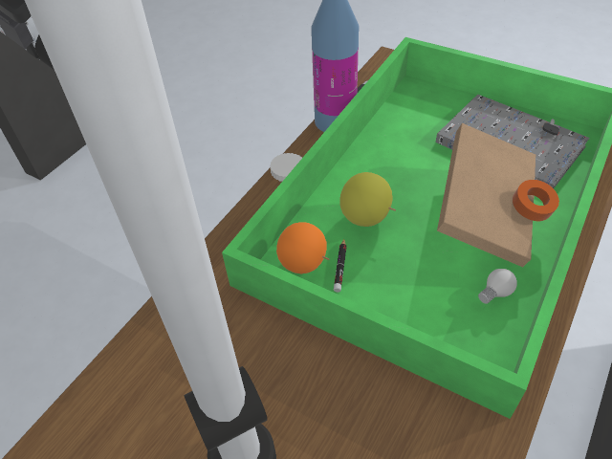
By my estimate, the cap seen at 283,164 is 0.949 metres from the camera.
In camera coordinates, the box seen at 488,195 has a depth of 0.809 metres.
Measured in 3D, the distance from the bulb seen at 498,285 to the box seen at 488,195 is 0.138 metres.
The spot at pixel 479,360 sits 0.630 metres from the camera.
Of the spot at pixel 601,428 and the spot at pixel 120,383, the lower depth value goes to the spot at pixel 120,383.
